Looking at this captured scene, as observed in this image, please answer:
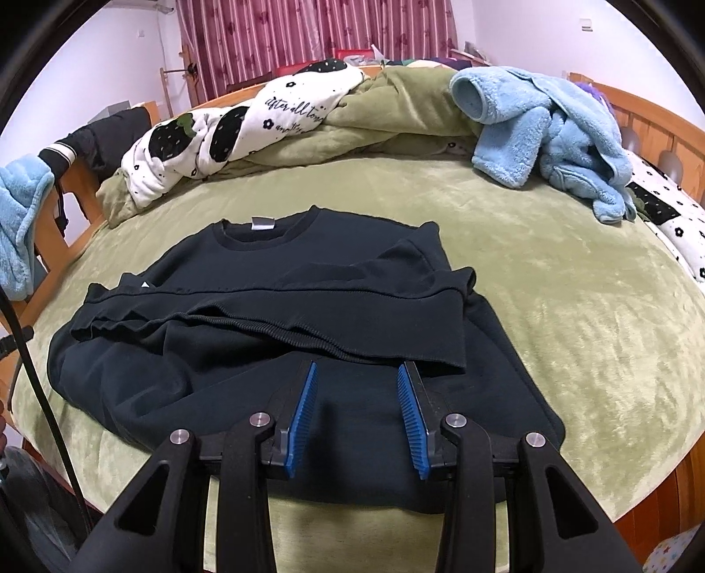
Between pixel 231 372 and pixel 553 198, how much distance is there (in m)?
0.601

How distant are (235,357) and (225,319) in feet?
0.095

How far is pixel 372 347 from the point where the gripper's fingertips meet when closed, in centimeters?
4.5

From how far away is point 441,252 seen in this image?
0.280 meters

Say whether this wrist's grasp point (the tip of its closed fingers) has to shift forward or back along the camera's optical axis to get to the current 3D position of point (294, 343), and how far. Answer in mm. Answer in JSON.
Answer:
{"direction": "forward", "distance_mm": 49}

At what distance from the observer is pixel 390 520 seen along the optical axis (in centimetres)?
13.4

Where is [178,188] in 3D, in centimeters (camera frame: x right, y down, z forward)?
(-55.7, -34.7, 65.5)

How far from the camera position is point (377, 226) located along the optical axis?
35.6 centimetres

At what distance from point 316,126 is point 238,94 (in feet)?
1.854

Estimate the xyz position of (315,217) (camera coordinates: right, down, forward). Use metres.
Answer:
(-0.061, -0.117, 0.371)

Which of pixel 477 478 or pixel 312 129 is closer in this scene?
pixel 477 478

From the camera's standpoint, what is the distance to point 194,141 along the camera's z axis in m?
0.560

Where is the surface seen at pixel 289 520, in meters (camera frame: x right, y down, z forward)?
(-0.047, 0.150, 0.136)

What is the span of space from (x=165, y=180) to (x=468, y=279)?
818mm

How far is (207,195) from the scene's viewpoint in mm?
584

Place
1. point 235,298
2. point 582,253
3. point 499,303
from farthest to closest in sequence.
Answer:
point 582,253 → point 499,303 → point 235,298

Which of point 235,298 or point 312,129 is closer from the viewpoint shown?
point 235,298

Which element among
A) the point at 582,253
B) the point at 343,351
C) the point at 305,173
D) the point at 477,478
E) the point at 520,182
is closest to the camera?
the point at 477,478

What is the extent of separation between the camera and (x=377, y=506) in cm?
14.1

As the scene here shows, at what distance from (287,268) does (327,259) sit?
49mm

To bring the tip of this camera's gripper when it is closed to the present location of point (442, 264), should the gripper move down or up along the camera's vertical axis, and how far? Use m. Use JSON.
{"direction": "up", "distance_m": 0.073}

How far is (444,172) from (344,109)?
0.278 m

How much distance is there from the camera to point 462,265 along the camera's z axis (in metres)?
0.293

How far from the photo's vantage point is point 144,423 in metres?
0.127

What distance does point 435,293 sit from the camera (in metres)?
0.195

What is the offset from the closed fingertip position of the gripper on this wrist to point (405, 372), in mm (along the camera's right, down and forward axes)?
(19, -6, -18)
